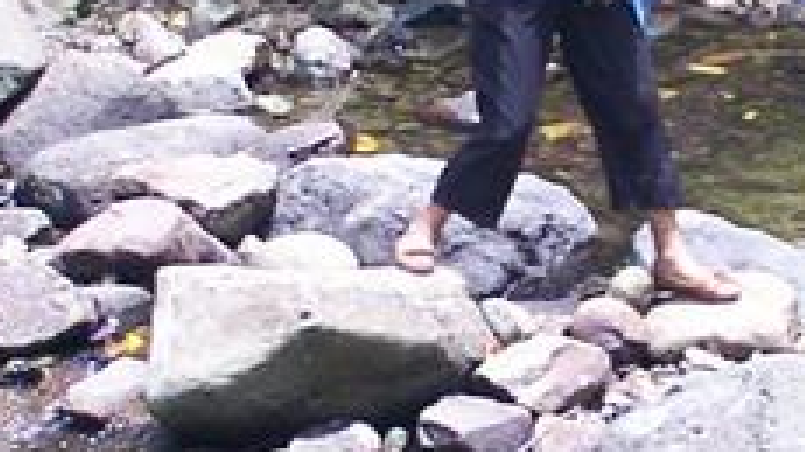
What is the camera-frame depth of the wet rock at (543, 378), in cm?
506.6
